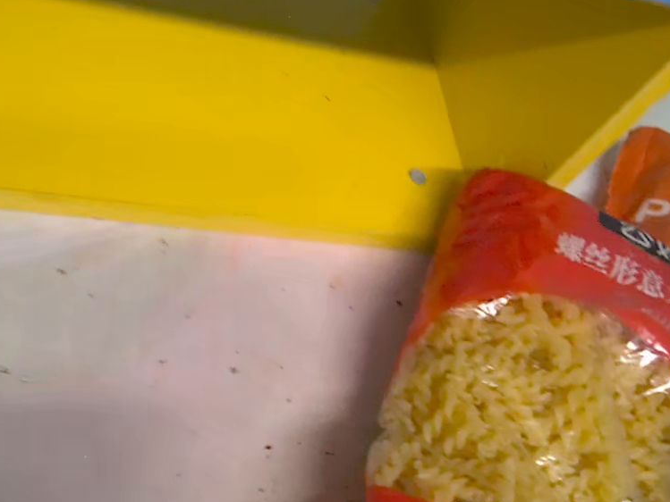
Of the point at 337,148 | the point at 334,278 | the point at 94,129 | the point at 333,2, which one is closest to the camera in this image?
the point at 94,129

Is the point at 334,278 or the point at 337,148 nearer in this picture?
the point at 334,278

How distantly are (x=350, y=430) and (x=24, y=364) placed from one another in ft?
0.45

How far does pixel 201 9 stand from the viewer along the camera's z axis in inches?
13.53

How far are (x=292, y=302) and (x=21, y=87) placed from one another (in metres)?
0.15

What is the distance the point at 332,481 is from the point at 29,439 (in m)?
0.12

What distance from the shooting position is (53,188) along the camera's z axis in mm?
247

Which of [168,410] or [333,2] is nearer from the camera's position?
[168,410]

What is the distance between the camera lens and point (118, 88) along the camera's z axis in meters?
0.29

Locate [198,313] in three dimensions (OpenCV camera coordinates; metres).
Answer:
(-0.061, 0.026, 0.256)

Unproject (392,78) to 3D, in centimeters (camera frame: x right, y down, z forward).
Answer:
(2.7, -8.6, 37.7)

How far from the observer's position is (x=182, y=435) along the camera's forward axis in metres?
0.22

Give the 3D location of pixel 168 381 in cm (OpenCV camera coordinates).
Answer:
(-6.8, 5.0, 23.3)

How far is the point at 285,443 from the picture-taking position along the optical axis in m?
0.24

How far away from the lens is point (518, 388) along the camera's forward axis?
0.23 metres

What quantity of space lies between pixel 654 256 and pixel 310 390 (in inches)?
5.83

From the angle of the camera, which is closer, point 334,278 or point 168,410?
point 168,410

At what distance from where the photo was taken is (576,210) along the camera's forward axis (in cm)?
28.5

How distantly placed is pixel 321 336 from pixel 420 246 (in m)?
0.08

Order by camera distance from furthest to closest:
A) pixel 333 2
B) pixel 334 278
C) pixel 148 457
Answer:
pixel 333 2
pixel 334 278
pixel 148 457

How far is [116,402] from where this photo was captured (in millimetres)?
219

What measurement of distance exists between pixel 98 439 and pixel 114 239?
0.283 ft

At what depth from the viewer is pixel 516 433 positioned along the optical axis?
223 mm
